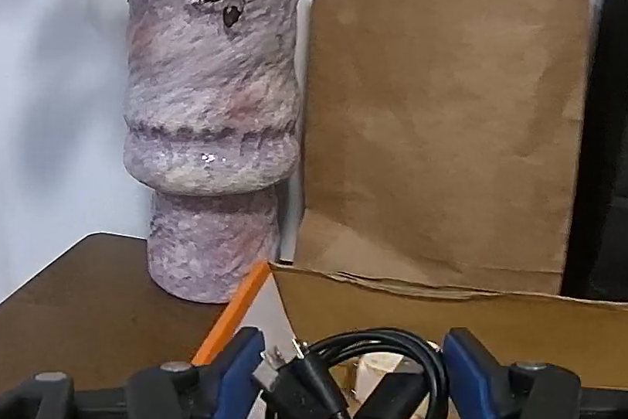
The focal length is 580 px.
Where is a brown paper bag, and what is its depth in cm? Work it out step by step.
Location: (446, 72)
Edges: (308, 55), (585, 79)
Apparent size = √((585 - 308)² + (79 - 55)²) = 278 px
True size ≈ 20.4 cm
Distance from the camera = focal length · true size / apparent size = 580 · 20.4 / 278 = 42.6 cm
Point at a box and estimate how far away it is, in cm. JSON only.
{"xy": [605, 344], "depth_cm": 34.0}
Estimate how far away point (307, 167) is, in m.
0.445
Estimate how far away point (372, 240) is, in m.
0.436
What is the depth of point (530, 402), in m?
0.090
